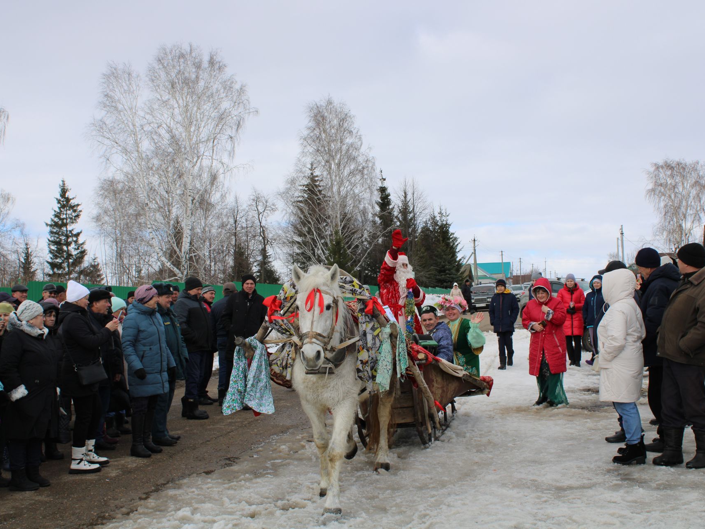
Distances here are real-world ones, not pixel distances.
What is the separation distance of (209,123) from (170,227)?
574 centimetres

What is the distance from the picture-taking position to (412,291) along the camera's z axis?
265 inches

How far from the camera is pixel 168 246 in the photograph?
28.4 metres

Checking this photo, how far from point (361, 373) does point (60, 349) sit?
3.17m

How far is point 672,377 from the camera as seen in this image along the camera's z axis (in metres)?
4.91

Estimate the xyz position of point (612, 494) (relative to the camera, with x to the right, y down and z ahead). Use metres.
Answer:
(2.10, 1.85, 4.27)

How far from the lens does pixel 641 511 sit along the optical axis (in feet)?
12.8

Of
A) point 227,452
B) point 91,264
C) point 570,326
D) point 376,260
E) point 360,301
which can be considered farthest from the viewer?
point 91,264

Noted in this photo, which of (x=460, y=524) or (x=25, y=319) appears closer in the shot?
(x=460, y=524)

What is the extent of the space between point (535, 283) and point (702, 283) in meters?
3.72

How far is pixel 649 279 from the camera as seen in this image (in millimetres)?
5659

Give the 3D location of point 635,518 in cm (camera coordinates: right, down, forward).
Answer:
(201, 181, 378)

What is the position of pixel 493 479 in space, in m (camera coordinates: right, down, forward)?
(1.30, 1.97, 4.88)

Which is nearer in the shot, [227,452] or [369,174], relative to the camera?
[227,452]

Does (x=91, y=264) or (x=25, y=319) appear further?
(x=91, y=264)

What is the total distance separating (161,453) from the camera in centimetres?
624

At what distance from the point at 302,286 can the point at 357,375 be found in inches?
38.6

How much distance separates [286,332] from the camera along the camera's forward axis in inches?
199

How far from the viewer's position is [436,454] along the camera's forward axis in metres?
5.77

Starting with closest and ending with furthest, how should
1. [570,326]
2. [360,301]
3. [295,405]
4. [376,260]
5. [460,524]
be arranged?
1. [460,524]
2. [360,301]
3. [295,405]
4. [570,326]
5. [376,260]

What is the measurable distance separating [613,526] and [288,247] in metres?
32.9

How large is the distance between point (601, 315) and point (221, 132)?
79.6 ft

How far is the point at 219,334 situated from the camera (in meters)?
9.70
